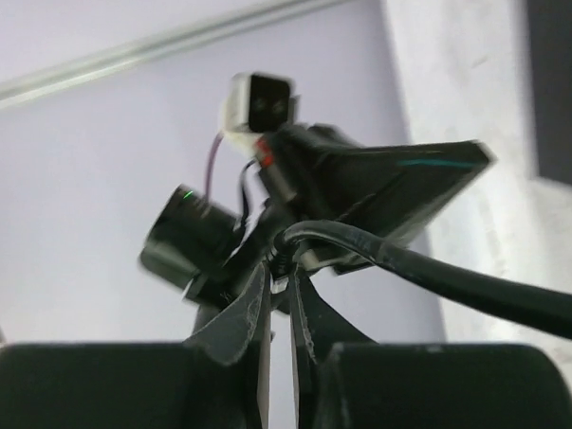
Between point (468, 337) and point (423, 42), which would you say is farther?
point (468, 337)

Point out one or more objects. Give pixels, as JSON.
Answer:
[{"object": "black cord", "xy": [440, 279]}]

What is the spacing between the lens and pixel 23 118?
0.690 m

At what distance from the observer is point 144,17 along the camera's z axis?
61.2 cm

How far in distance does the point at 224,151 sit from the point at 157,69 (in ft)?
0.601

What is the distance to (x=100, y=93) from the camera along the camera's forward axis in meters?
0.670

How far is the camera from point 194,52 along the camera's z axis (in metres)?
0.645

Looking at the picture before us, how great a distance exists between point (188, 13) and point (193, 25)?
0.019m

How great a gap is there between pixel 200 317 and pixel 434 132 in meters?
0.351

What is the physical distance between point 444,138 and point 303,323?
409 mm

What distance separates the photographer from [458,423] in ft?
0.098

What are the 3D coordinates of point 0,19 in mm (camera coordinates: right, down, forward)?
(-480, -329, 624)

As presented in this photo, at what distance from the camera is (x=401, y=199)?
0.634ft

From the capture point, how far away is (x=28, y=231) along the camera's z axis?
0.752m

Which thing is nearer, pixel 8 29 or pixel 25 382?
pixel 25 382

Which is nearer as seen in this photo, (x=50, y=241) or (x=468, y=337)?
(x=468, y=337)

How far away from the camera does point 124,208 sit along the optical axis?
72.6cm

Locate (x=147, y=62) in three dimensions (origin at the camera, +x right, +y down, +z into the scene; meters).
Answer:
(-0.244, -0.267, 0.653)
